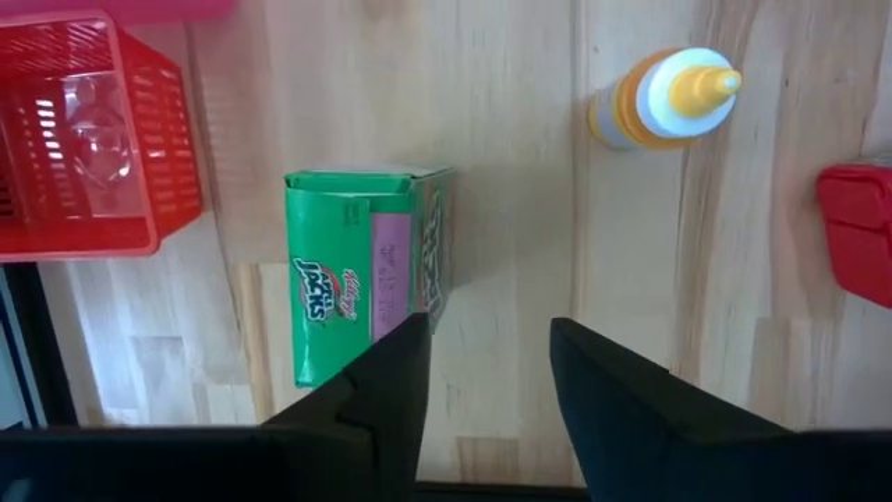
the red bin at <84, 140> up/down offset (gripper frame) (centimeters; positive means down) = -2.9
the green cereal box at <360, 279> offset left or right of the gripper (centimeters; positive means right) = -3.8
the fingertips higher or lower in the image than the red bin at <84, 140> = lower
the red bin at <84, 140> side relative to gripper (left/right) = left
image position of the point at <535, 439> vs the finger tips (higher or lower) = lower
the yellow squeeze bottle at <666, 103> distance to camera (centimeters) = 14.3
